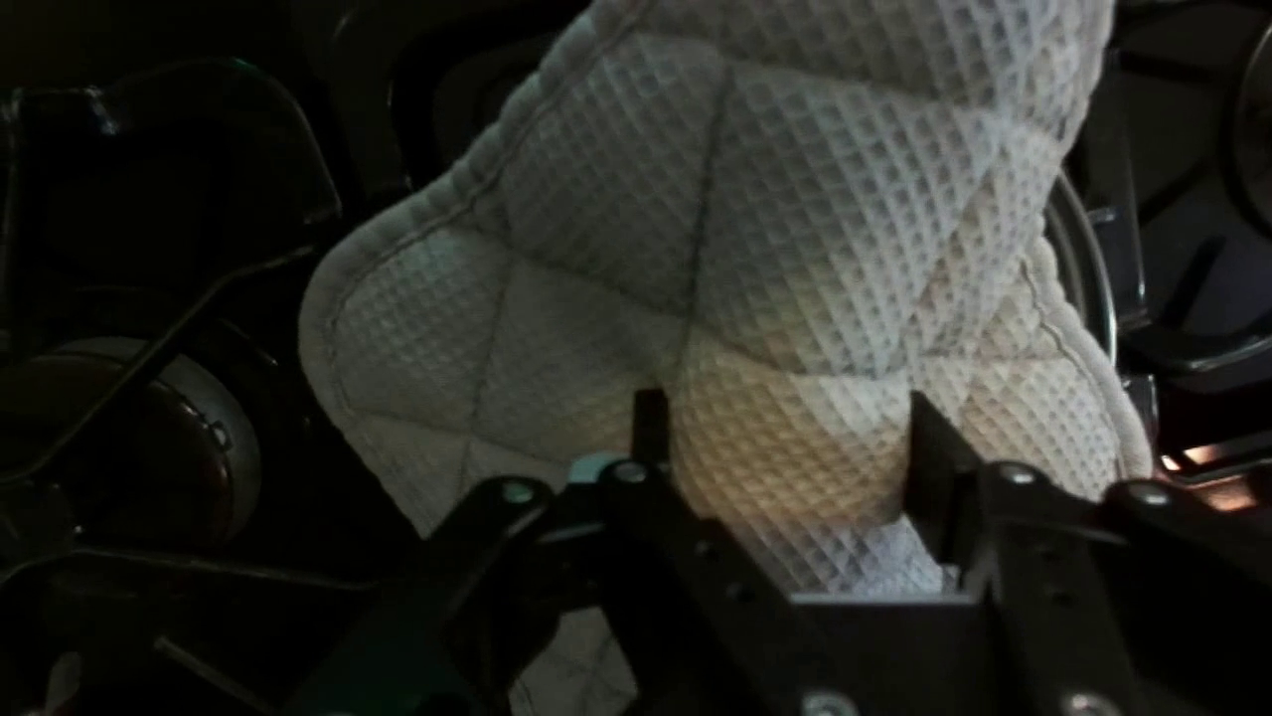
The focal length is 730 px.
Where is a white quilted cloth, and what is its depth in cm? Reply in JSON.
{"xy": [730, 227], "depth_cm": 13.2}
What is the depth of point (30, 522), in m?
0.218
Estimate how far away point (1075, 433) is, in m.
0.159
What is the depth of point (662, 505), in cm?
11.2
